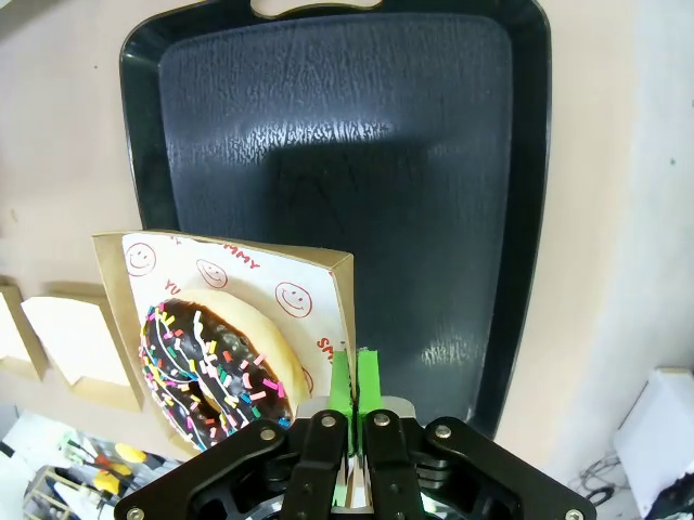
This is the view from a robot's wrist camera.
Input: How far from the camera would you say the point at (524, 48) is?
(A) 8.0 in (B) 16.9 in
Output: A
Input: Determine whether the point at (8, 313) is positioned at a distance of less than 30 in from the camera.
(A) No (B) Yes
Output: B
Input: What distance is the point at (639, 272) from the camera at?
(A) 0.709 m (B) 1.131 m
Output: B
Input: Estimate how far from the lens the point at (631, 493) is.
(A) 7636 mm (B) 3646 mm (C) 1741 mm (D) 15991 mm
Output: C
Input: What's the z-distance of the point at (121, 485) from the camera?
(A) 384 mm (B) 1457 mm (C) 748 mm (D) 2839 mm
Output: C
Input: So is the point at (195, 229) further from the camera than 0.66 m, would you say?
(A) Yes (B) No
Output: B
